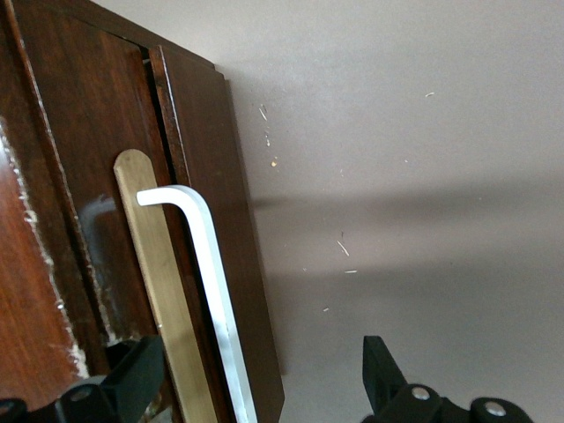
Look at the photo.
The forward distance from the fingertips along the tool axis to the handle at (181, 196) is 0.009 m.
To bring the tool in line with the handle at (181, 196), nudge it left.
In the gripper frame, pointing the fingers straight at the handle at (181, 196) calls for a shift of 0.040 m to the left and 0.071 m up.
